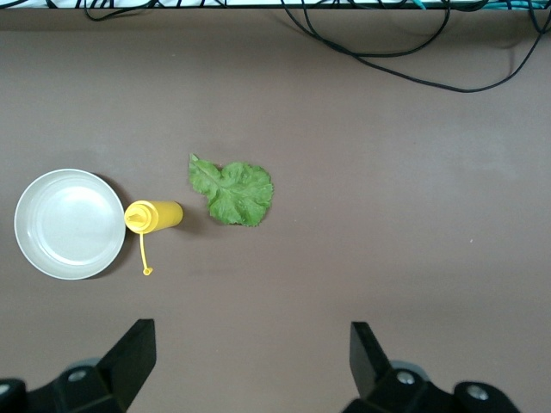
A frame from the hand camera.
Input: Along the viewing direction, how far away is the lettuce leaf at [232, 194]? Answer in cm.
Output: Approximately 59.8 centimeters.
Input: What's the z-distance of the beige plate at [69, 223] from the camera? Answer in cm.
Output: It's 60.5 centimeters away.
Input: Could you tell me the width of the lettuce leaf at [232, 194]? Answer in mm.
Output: Around 144 millimeters, I'd say.
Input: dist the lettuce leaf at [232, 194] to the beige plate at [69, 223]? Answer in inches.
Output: Looks like 12.0 inches.
